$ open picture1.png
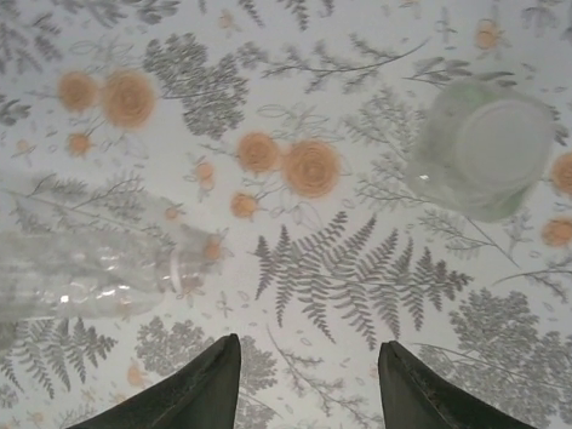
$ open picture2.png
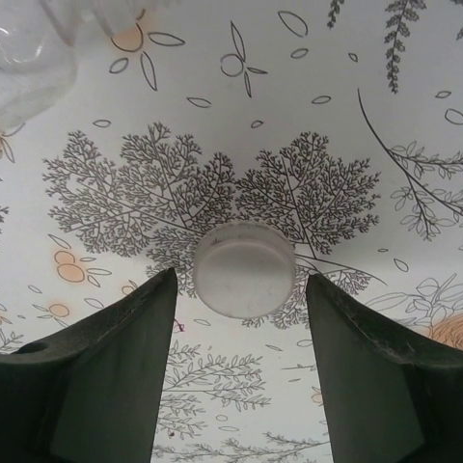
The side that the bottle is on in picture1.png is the left.
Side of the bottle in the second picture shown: left.
